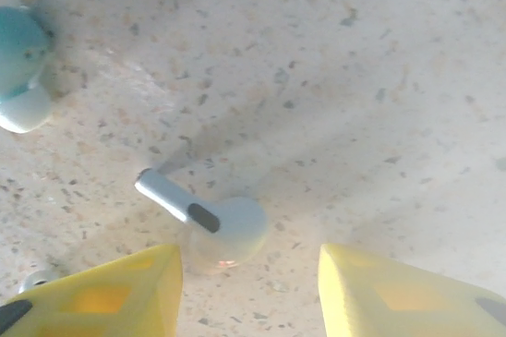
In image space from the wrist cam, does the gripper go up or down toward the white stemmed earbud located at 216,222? That's a move up.
